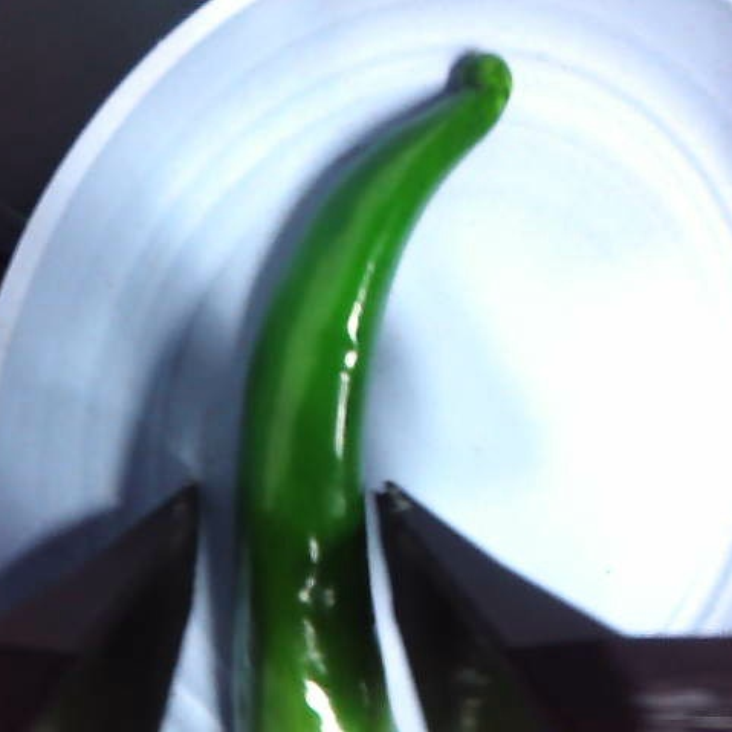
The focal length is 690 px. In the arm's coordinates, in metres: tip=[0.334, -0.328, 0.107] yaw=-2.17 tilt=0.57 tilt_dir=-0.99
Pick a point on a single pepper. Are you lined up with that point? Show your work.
Single pepper: pixel (318, 395)
Where the gripper would land: (290, 506)
Gap right in the picture ≈ 0.002 m
Gap up in the picture ≈ 0.020 m
Picture right, in the arm's axes = (cos(yaw), sin(yaw)) = (cos(-2.17), sin(-2.17)) = (-0.564, -0.826)
Picture up, in the arm's axes = (-sin(yaw), cos(yaw)) = (0.826, -0.564)
Move = gap right × picture right + gap up × picture up = 0.002 × (-0.564, -0.826) + 0.020 × (0.826, -0.564) = (0.015, -0.013) m
New position = tip + move = (0.334, -0.328) + (0.015, -0.013) = (0.349, -0.341) m
Distance to move = √(0.015² + (-0.013)²) = 0.01985 m
Lined up (within 0.02 m)? 0.01985 < 0.02, so yes
